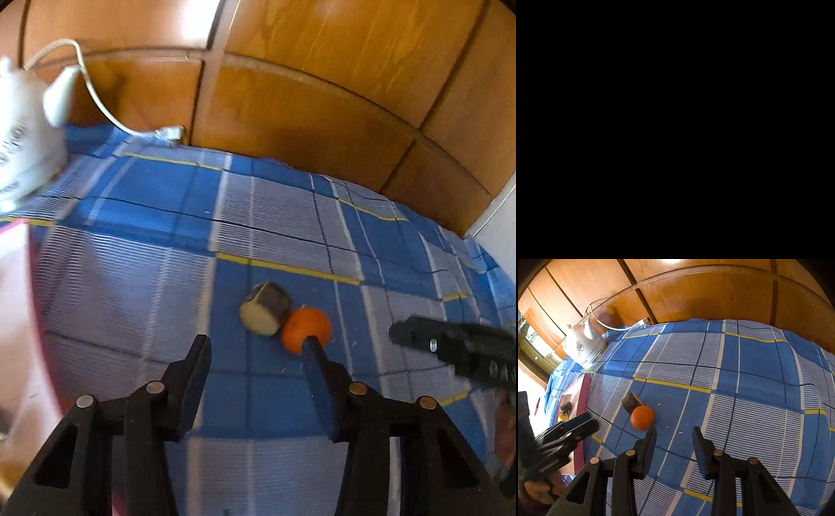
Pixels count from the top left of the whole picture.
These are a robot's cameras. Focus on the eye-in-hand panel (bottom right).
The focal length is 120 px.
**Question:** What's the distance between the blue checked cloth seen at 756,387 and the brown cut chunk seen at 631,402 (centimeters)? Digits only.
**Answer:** 20.6

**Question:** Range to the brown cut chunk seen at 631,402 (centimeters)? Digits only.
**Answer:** 19.1

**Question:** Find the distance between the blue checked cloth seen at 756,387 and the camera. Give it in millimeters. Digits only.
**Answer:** 166

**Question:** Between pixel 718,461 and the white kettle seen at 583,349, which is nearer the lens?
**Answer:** pixel 718,461

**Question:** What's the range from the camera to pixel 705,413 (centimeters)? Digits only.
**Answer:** 17.7

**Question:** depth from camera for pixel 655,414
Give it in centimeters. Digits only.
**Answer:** 20.3

